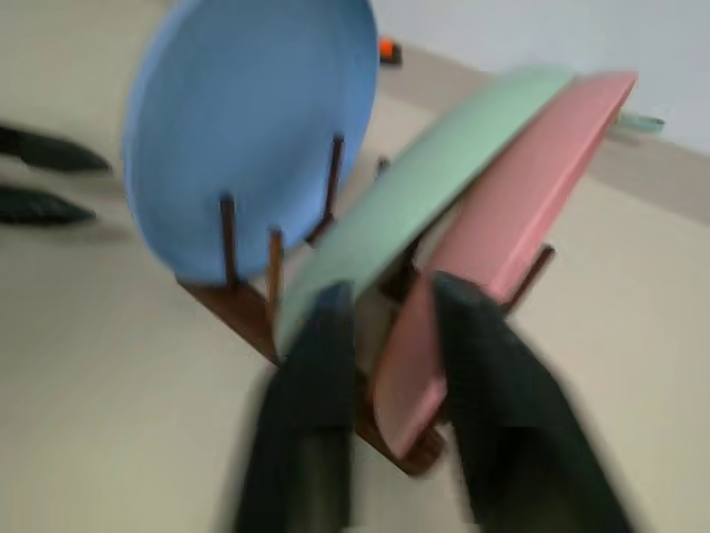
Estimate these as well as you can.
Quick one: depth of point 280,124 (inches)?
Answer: I'd estimate 10.7 inches.
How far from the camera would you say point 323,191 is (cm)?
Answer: That's 32.9 centimeters.
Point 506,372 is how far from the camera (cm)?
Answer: Estimated at 6.7 centimeters.
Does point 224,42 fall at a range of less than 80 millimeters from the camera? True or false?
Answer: false
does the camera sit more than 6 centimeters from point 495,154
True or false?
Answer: true
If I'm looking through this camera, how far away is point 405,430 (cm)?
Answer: It's 13.0 centimeters away.
